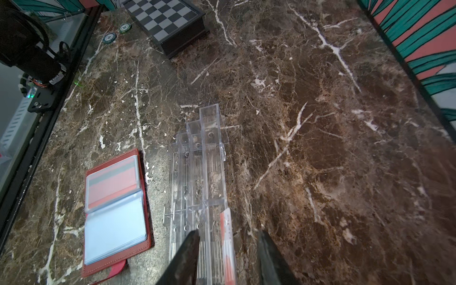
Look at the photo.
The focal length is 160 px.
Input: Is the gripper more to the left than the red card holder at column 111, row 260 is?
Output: nope
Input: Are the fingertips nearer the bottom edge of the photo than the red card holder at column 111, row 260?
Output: Nope.
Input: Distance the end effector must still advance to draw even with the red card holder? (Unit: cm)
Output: Approx. 7.5 centimeters.
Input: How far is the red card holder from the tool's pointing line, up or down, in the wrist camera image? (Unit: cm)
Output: Approximately 14.8 centimeters down.
